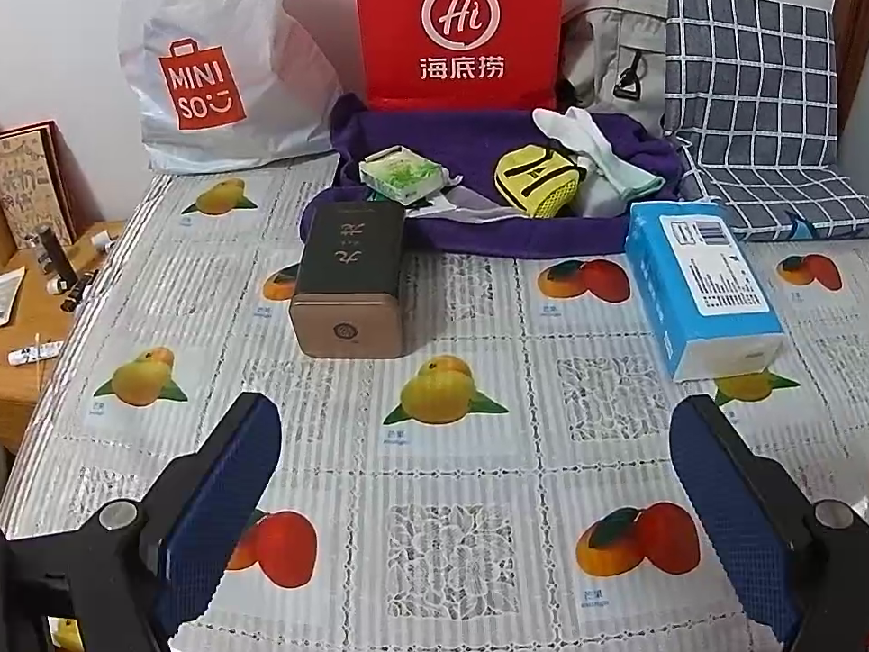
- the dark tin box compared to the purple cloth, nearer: the dark tin box
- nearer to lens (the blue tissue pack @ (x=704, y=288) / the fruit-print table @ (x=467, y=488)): the fruit-print table
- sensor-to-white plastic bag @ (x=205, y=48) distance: 47.6 centimetres
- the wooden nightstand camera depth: 58.8 centimetres
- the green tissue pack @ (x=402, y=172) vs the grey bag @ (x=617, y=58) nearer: the green tissue pack
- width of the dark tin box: 7.8 centimetres
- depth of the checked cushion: 59.9 centimetres
